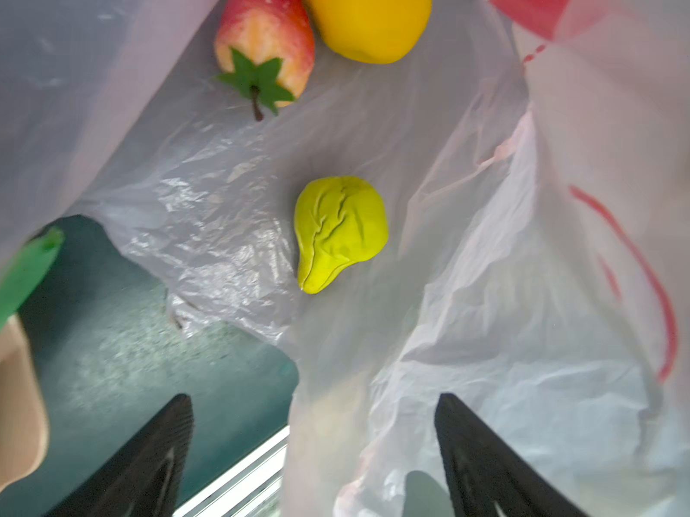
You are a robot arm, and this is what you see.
(1) How far is the spot at pixel (271, 374) from where the picture was taken?
[A] 49 cm
[B] 25 cm
Solution: [B]
(2) Estimate how far from the lens the spot at pixel (478, 414) is.
[A] 199 cm
[B] 34 cm
[C] 61 cm
[D] 110 cm
Solution: [B]
(3) Not the pixel distance, the real one: how far is the spot at pixel (277, 63) from the spot at pixel (478, 414)?
[A] 8 cm
[B] 37 cm
[C] 17 cm
[D] 4 cm
Solution: [B]
(4) Can you tell how far the spot at pixel (350, 126) is from the camera?
[A] 5 cm
[B] 2 cm
[C] 11 cm
[D] 23 cm
Solution: [D]
(5) Of the spot at pixel (230, 297) and the spot at pixel (277, 63), which lies nearer to the camera?
[A] the spot at pixel (230, 297)
[B] the spot at pixel (277, 63)
Solution: [B]
(6) Roughly how much farther back than the spot at pixel (47, 188) is the spot at pixel (270, 378)?
[A] 11 cm
[B] 4 cm
[C] 7 cm
Solution: [A]
(7) Please compute the straight-line distance between the spot at pixel (47, 188) and the spot at pixel (270, 378).
[A] 9 cm
[B] 14 cm
[C] 20 cm
Solution: [C]
